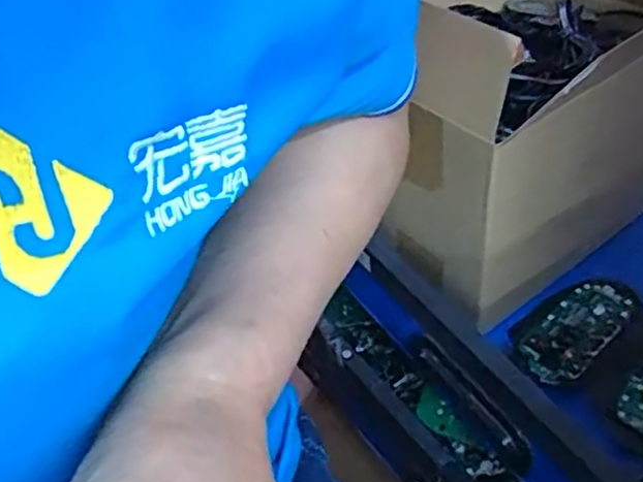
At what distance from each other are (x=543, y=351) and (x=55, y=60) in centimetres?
42.2

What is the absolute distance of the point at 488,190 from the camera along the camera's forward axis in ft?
1.363

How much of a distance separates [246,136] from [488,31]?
0.858ft

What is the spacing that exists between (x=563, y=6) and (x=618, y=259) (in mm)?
203

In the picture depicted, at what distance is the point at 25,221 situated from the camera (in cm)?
12.6

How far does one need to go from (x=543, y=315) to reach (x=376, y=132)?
27.5 cm

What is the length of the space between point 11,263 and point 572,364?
414 mm

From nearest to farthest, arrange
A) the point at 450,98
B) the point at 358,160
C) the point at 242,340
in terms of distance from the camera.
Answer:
the point at 242,340, the point at 358,160, the point at 450,98

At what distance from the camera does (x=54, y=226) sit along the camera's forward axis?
12.6 centimetres

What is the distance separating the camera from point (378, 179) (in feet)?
0.958

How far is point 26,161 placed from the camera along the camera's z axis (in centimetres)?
12.6

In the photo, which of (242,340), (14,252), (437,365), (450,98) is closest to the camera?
(14,252)

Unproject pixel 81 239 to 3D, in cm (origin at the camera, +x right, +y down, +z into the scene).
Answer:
(-4.3, 0.0, 12.6)

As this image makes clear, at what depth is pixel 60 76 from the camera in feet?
0.413

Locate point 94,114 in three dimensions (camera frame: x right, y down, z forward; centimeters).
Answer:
(-4.1, -2.3, 12.7)

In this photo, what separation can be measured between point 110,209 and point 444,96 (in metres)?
0.311

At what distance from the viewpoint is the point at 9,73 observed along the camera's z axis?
126 mm

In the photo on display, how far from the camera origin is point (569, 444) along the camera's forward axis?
1.172ft

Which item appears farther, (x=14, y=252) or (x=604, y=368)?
(x=604, y=368)

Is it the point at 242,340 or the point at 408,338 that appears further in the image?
the point at 408,338

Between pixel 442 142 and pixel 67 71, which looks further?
pixel 442 142

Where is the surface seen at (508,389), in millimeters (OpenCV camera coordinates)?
(105, 84, 388)

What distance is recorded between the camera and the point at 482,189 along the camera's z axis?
41.9 centimetres
